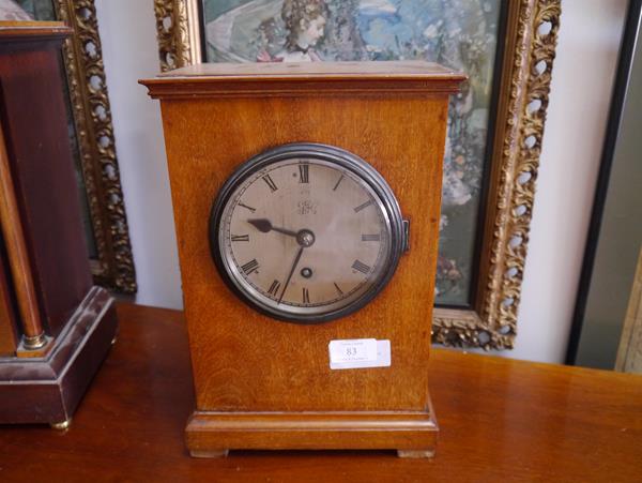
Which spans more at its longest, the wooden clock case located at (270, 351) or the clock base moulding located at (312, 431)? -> the wooden clock case
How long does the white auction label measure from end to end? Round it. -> about 5cm
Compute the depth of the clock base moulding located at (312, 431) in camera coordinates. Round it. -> about 74cm
